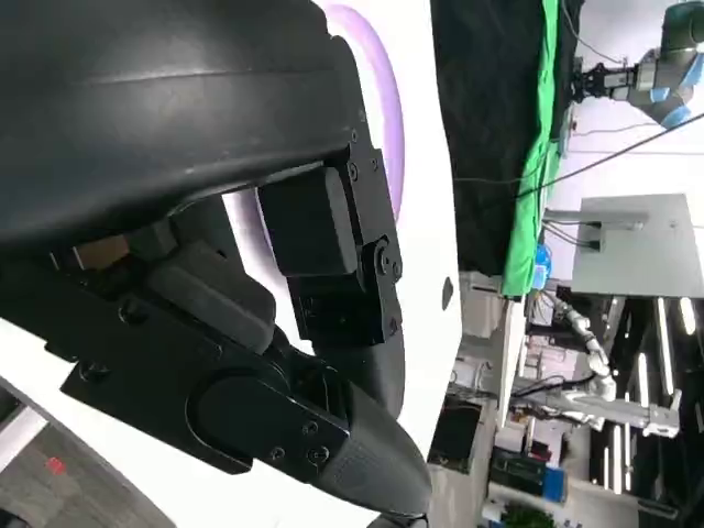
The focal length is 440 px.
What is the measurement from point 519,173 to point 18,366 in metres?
0.918

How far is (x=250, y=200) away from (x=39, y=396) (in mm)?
132

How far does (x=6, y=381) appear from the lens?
0.146 meters

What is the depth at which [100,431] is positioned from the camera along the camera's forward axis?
0.585ft

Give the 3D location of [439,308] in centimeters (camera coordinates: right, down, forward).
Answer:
(12.2, 6.4, 65.0)

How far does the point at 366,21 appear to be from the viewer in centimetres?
31.8

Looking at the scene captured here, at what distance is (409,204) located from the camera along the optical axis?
46.7 cm

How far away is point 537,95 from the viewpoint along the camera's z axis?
0.846 m

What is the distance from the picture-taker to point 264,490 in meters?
0.293

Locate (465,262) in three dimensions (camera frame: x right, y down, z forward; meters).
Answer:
(0.254, -0.008, 1.025)

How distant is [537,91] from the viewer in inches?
33.17

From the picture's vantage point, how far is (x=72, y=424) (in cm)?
16.7

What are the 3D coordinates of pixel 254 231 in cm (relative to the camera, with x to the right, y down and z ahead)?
(-5.9, -2.0, 24.7)

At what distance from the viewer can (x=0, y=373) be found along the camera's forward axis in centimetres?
14.4
